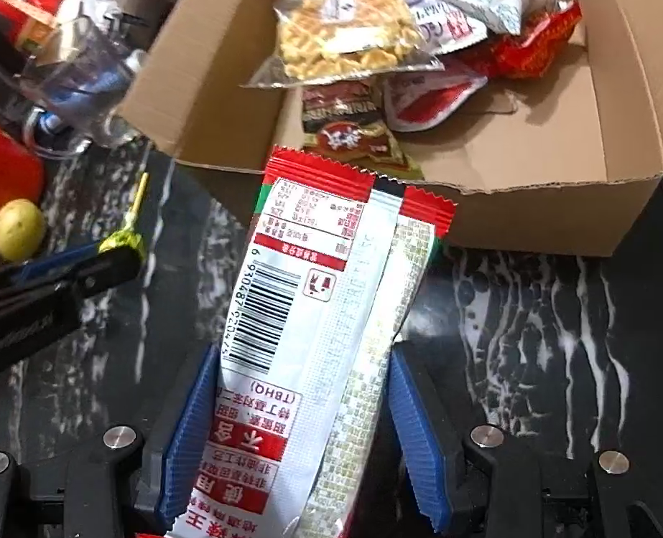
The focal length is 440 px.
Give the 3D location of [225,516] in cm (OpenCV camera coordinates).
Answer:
(-2.8, 6.9, 10.6)

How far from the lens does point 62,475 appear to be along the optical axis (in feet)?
0.223

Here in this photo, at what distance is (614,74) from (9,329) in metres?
0.308

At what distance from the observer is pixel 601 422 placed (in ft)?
0.623

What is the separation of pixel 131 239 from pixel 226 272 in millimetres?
79

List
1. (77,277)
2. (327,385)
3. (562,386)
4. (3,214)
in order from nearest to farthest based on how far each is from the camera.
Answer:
1. (327,385)
2. (77,277)
3. (562,386)
4. (3,214)

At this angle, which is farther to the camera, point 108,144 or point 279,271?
point 108,144

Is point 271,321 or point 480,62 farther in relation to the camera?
point 480,62

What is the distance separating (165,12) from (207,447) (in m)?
0.476

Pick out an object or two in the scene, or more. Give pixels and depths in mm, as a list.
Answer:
- red-and-white snack packet (327, 318): 118 mm
- waffle pack (349, 31): 220 mm
- open cardboard box (529, 204): 171 mm

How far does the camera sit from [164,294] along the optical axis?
294 mm

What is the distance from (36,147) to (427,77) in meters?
0.423

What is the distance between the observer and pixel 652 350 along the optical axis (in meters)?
0.192

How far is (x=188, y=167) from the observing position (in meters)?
0.212

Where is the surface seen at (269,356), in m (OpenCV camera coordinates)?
(-0.016, 0.023, 0.116)

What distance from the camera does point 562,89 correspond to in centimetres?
25.1

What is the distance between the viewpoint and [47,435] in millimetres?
284

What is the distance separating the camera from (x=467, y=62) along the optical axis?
0.814 feet
